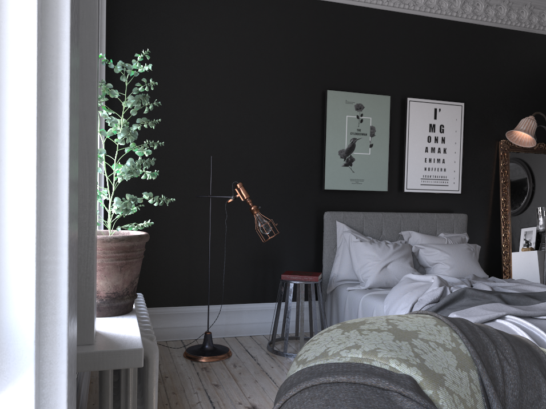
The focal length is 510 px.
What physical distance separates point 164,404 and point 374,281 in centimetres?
224

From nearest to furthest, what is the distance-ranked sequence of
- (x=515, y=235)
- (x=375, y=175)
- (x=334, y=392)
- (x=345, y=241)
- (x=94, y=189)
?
(x=334, y=392), (x=94, y=189), (x=345, y=241), (x=375, y=175), (x=515, y=235)

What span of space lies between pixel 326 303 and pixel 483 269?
86.0 inches

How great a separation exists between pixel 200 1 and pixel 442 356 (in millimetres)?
4691

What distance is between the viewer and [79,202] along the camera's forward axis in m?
1.68

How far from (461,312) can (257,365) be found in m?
1.78

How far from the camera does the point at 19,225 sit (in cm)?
57

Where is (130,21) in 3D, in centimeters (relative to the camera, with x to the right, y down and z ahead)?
(-134, -172, 482)

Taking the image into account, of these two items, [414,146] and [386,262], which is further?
[414,146]

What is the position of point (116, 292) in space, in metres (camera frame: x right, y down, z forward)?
(-0.65, 0.37, 2.09)

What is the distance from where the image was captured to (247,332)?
518cm

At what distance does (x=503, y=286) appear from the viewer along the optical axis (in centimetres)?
435

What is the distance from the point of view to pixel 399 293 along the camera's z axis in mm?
4127

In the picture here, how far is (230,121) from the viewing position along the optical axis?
16.8ft

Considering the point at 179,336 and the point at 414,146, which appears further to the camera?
the point at 414,146

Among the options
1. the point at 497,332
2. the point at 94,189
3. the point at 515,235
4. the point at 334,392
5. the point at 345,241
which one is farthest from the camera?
the point at 515,235

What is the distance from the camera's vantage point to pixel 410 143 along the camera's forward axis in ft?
18.7

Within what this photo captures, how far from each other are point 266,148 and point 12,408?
475 centimetres

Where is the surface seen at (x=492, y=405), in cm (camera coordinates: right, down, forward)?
(47, 43, 106)

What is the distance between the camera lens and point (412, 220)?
5.60 metres

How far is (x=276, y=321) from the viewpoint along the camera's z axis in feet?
15.3

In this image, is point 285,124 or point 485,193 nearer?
point 285,124

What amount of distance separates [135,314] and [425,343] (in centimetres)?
141
